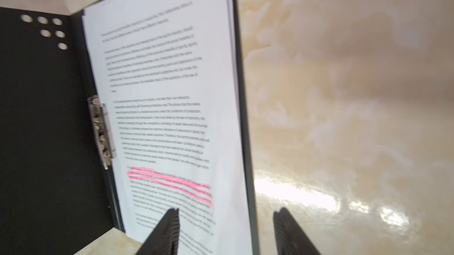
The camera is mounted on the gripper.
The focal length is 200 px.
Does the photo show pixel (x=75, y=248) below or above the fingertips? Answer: Below
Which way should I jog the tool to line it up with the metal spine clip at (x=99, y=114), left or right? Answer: Left
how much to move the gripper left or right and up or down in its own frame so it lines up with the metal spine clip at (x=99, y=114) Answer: Left 17.2 centimetres, down 4.8 centimetres
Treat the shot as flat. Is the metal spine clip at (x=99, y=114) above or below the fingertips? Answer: Above
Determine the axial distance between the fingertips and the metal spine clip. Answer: 18.3 centimetres
